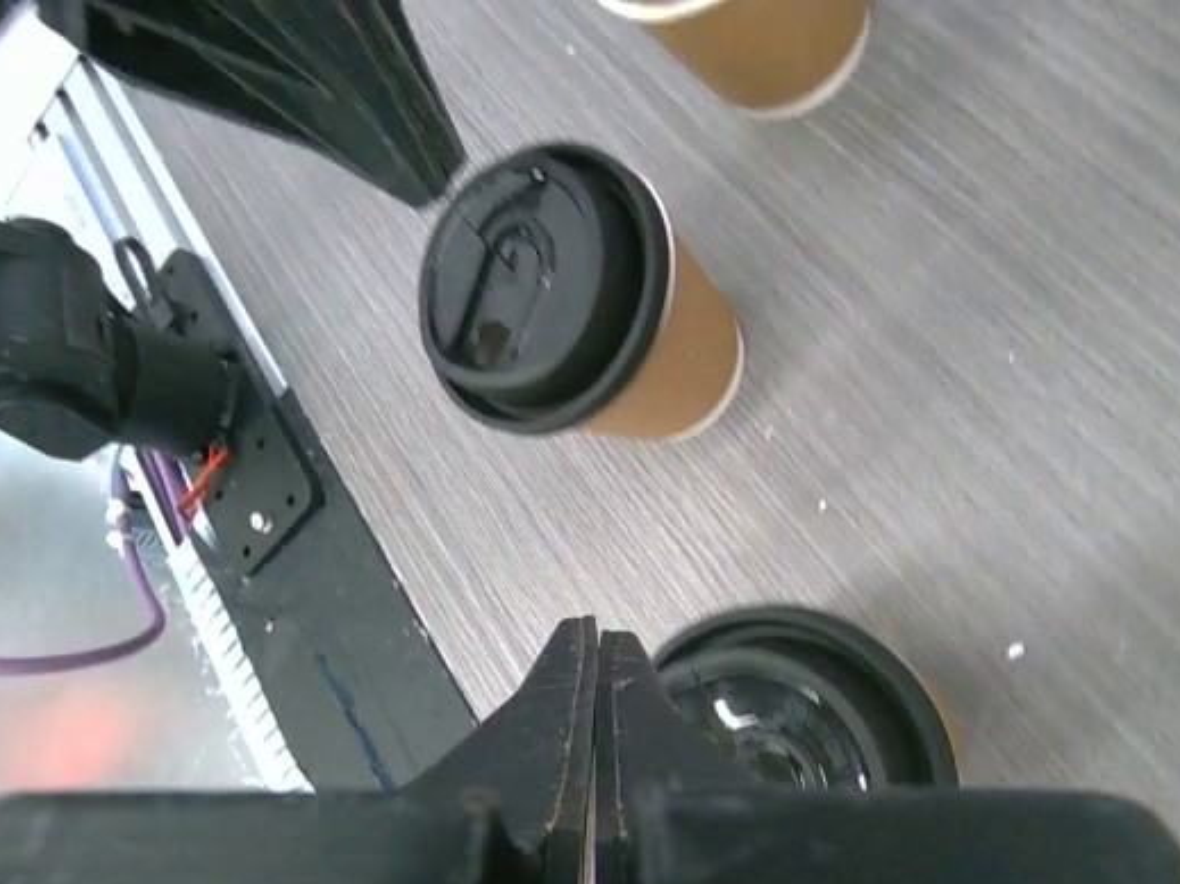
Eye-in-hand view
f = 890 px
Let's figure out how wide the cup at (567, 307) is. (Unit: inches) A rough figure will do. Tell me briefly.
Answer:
The true width of the cup at (567, 307) is 4 inches.
